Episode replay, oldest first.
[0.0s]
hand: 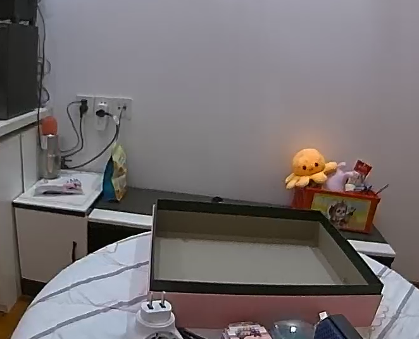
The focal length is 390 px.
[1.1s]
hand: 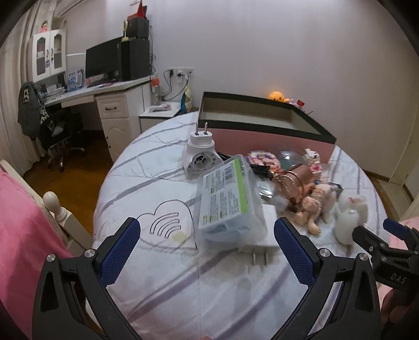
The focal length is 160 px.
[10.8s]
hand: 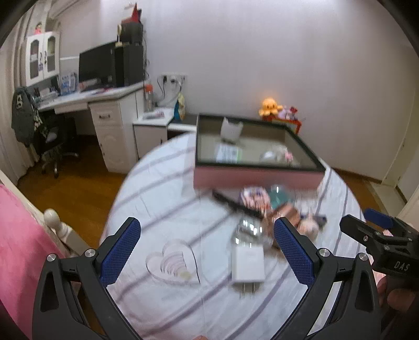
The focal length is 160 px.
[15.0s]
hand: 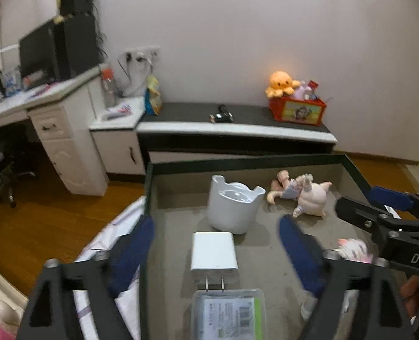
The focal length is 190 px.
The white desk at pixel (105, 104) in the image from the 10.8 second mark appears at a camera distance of 3 feet.
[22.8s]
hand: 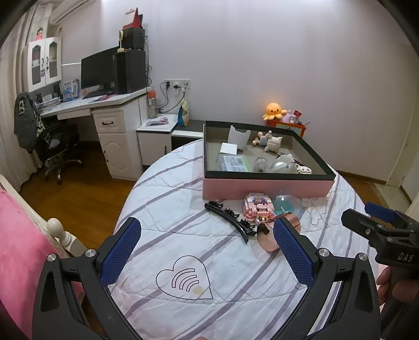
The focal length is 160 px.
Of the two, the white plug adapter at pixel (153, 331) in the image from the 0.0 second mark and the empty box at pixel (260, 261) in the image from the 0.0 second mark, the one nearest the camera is the white plug adapter.
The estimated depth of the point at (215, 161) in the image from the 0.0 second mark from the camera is 5 feet.
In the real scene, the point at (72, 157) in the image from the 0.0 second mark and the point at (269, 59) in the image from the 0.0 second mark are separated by 3 feet, point to point.
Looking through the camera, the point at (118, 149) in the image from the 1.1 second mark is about 4 feet away.
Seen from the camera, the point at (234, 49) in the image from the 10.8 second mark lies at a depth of 3 feet.
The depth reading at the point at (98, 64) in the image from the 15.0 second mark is 3 feet.
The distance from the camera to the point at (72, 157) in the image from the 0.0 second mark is 5 feet.
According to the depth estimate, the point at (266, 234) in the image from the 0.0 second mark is 2 feet from the camera.
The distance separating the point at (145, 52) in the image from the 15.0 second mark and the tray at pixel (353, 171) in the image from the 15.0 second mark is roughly 4 feet.
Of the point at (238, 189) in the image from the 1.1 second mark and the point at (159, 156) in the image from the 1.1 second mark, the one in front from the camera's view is the point at (238, 189) in the image from the 1.1 second mark.
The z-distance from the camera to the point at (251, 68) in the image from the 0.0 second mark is 5 feet.
